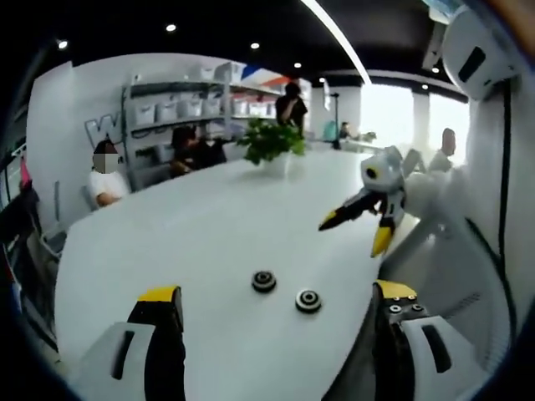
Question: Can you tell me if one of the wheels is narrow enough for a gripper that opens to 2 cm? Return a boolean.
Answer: false

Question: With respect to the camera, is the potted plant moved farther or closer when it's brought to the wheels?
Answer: closer

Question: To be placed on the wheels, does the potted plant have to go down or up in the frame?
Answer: down

